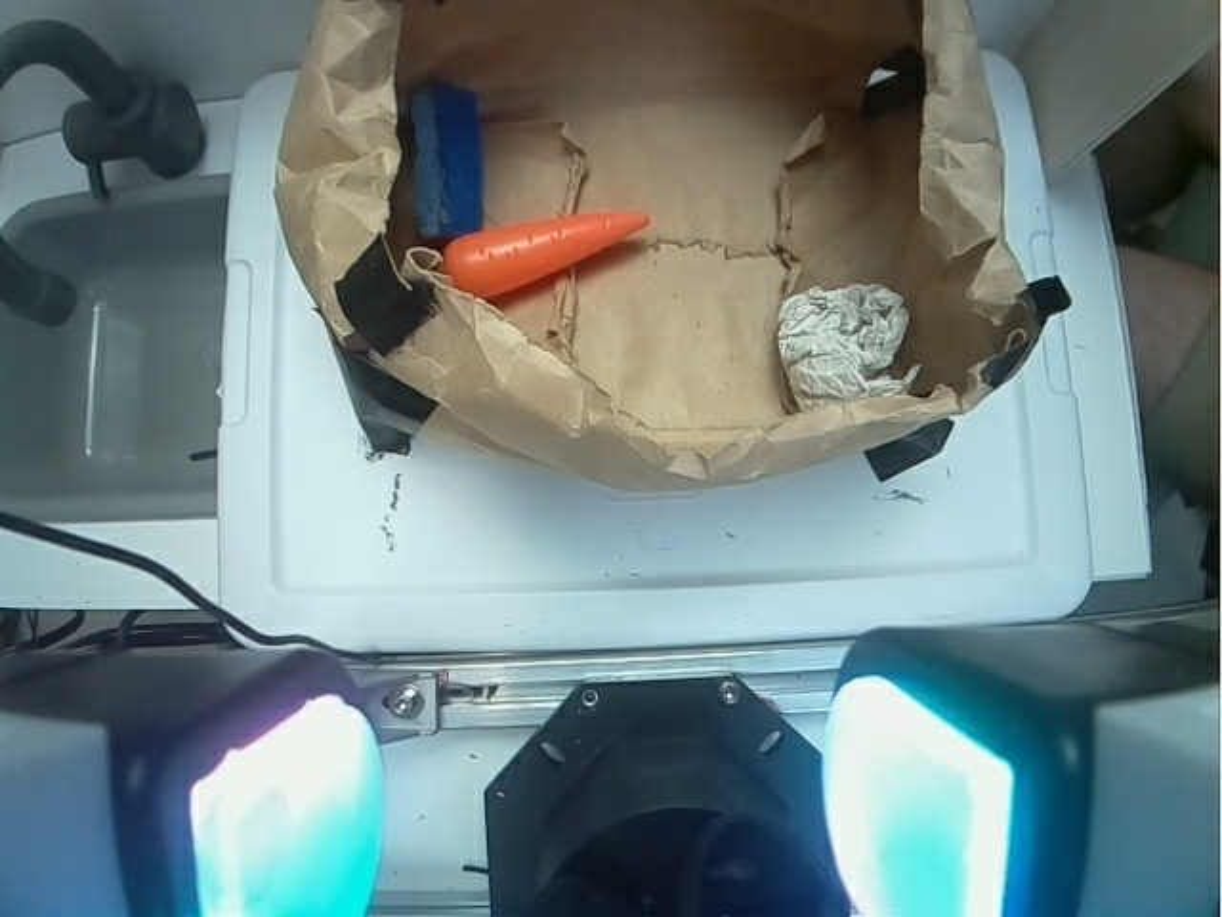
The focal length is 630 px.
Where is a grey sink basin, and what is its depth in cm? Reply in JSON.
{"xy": [105, 363], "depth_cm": 38.5}
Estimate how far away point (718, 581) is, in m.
0.290
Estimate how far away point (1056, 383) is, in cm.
29.6
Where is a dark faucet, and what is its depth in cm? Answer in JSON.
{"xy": [117, 113], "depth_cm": 29.3}
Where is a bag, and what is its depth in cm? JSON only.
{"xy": [575, 409], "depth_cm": 16.9}
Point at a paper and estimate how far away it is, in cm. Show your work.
Position in the image: (841, 344)
Edge pixels: (778, 348), (902, 342)
Apparent size = √((902 − 778)² + (348 − 342)²) = 124 px
True size ≈ 4.8 cm
Depth = focal length × true size ÷ apparent size = 630 × 4.8 ÷ 124 = 24.4 cm
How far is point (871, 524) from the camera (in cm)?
29.1
